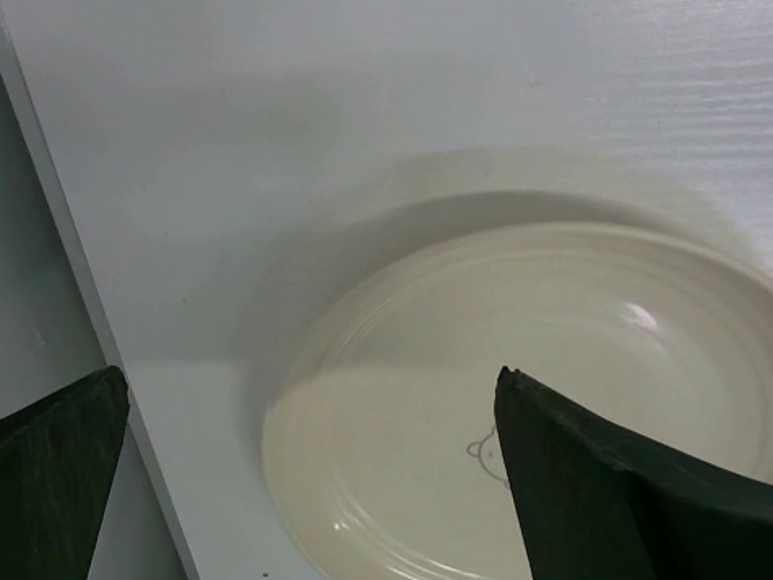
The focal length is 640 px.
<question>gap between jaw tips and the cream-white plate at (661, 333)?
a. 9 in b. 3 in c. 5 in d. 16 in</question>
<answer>c</answer>
